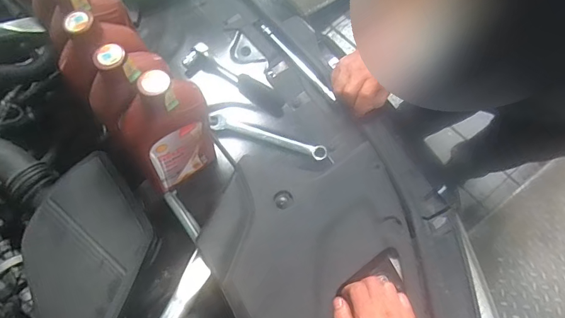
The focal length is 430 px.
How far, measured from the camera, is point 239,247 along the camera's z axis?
63.7cm

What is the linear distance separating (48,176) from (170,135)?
0.34 meters

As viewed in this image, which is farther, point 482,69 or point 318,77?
point 482,69

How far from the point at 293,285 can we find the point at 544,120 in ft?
2.03

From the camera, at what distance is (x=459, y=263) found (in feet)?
2.15

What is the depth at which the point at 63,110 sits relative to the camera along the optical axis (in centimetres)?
101.7

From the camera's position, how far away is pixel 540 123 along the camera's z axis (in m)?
0.88

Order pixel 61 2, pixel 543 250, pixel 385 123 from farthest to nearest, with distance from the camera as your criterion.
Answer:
pixel 543 250
pixel 385 123
pixel 61 2

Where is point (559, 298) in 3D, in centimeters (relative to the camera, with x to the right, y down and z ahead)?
(83.0, 41.8, 129.8)

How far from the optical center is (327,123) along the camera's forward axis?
74.7cm

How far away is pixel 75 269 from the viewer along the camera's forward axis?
2.064 ft

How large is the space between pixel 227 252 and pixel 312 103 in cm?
29.7

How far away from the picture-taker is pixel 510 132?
1.00 m

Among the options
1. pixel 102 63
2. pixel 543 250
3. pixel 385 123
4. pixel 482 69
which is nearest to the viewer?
pixel 102 63

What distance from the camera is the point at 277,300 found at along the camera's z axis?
613 millimetres

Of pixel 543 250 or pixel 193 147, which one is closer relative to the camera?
pixel 193 147

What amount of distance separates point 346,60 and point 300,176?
0.22 metres

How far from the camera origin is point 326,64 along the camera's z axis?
31.77 inches

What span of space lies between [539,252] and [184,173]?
1.24 m

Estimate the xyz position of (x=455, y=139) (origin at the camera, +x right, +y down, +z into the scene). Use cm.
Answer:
(64.7, -7.4, 162.3)

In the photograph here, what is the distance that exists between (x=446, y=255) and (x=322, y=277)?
19.4 cm

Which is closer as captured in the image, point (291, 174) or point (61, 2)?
point (61, 2)

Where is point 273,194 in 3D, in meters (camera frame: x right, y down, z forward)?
(-0.015, 0.054, 0.671)
